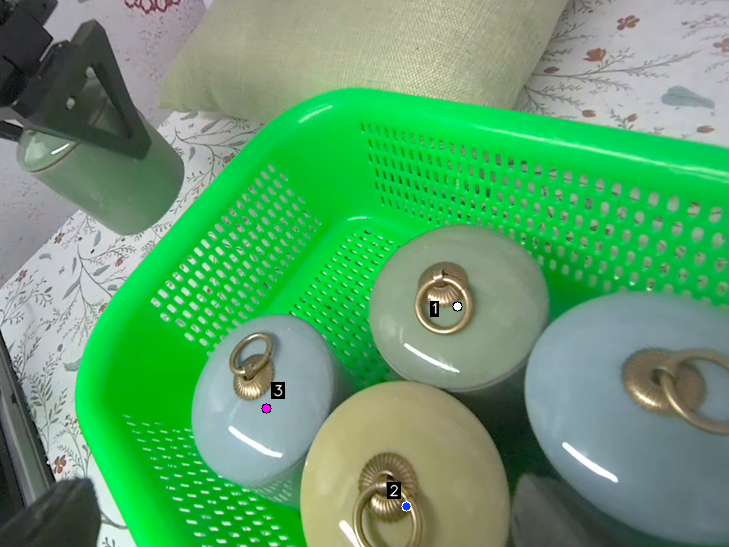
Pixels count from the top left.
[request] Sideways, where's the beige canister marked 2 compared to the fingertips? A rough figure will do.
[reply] right: 35 mm
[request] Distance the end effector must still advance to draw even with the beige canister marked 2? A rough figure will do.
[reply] about 43 mm
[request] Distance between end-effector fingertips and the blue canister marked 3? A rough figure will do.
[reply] about 120 mm
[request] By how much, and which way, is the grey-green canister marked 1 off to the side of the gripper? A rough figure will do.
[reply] right: 65 mm
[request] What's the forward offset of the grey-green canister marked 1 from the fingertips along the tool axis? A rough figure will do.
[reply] about 103 mm
